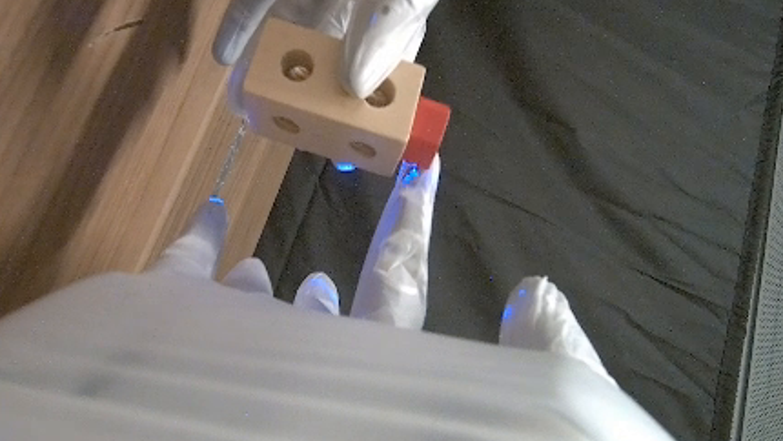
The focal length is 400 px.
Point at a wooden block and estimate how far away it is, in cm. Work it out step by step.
Location: (306, 113)
Opposite edges: (250, 71), (410, 124)
Size in pixels = sqrt((410 - 250)^2 + (124 - 71)^2) = 169 px
Real size ≈ 5.7 cm
Depth = focal length * real size / size in pixels = 400 * 5.7 / 169 = 13.5 cm
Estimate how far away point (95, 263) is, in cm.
23.3
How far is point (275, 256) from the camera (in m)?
0.631
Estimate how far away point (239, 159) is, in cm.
40.8
